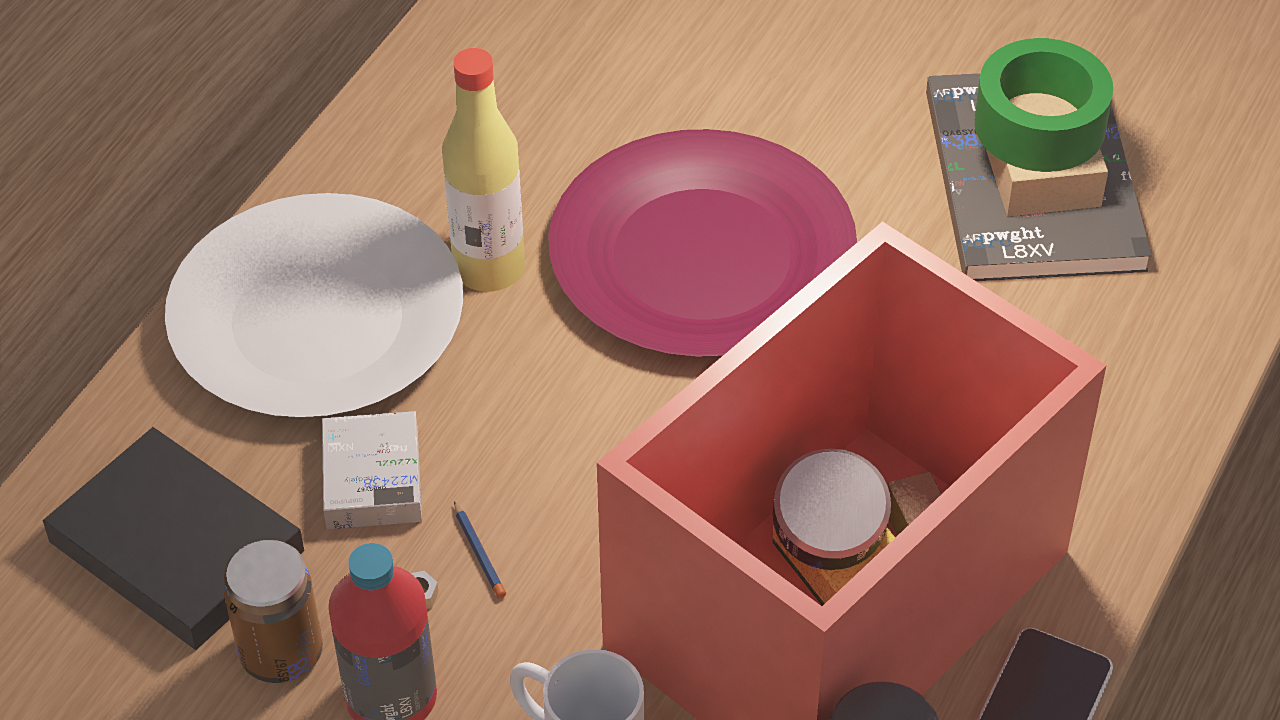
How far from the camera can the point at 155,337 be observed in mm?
2055

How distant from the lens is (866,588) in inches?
63.96

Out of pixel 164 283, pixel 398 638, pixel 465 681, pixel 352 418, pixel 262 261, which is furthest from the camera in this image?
pixel 164 283

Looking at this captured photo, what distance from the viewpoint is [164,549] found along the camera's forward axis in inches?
74.11

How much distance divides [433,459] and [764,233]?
35.5cm

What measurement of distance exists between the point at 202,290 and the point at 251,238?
0.067 meters

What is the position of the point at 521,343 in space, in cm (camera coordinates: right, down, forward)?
(-9.6, -1.3, 204.8)

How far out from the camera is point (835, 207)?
6.944 ft

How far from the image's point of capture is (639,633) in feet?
5.914

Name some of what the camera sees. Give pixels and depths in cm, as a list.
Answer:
- bottle (382,639): 172.4 cm
- plate (695,237): 211.6 cm

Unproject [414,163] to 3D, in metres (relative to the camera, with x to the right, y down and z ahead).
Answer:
(-0.195, -0.170, 2.180)

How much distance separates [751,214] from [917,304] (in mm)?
326

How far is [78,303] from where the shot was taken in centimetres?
290.9

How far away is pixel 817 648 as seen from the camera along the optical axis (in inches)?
63.90

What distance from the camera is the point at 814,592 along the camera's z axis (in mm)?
1879

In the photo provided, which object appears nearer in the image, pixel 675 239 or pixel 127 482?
pixel 127 482

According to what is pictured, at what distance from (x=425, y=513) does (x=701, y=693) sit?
28.3 centimetres

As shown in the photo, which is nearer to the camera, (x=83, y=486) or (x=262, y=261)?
(x=83, y=486)
